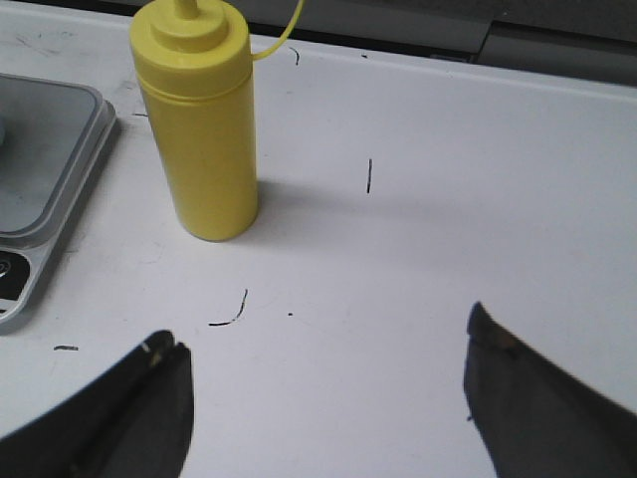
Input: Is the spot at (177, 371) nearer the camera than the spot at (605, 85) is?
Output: yes
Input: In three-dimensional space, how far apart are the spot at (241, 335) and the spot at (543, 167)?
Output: about 30.5 cm
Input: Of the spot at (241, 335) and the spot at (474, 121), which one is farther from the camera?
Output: the spot at (474, 121)
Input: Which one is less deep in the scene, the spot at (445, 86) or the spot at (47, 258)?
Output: the spot at (47, 258)
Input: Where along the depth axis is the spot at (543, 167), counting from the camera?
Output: about 44.3 cm
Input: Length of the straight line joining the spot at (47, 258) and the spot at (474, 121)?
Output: about 37.9 cm
